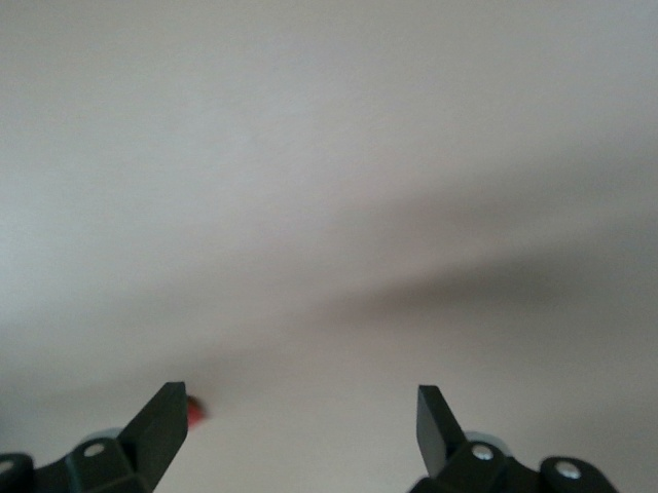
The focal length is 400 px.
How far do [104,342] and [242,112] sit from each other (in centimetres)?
25.0

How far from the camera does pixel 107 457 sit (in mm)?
103

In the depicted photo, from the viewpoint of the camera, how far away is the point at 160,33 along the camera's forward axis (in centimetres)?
30.3

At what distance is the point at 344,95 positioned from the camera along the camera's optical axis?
11.67 inches

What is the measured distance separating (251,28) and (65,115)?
173mm

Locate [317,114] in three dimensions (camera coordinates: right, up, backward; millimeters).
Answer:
(-11, 102, -302)

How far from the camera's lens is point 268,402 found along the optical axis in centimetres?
36.3

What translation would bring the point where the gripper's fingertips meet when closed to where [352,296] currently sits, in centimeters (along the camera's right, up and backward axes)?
(2.8, 2.0, -16.7)

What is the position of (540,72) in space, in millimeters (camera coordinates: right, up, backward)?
(147, 124, -277)

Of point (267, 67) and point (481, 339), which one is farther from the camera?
point (481, 339)

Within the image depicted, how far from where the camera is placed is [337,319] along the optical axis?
13.25 inches

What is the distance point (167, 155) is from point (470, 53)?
0.245 meters

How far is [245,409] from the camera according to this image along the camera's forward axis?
36.7 cm

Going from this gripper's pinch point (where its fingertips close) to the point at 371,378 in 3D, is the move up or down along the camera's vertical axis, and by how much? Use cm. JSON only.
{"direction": "down", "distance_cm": 5.3}

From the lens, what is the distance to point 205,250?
338 mm

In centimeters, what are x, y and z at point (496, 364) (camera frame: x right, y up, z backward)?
(13.6, -9.6, -32.7)

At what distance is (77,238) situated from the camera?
35.1 cm

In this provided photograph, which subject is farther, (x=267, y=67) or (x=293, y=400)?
(x=293, y=400)

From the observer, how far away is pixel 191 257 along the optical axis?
34.1cm

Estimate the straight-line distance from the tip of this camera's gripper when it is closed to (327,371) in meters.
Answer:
0.191

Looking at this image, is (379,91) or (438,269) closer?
(379,91)

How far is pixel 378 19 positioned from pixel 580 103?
15.5 centimetres

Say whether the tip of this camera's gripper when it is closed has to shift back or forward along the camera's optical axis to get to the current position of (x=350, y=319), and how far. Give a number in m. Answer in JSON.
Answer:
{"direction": "forward", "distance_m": 0.171}

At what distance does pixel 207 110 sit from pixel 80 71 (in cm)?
11.0

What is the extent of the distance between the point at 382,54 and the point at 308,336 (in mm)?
231
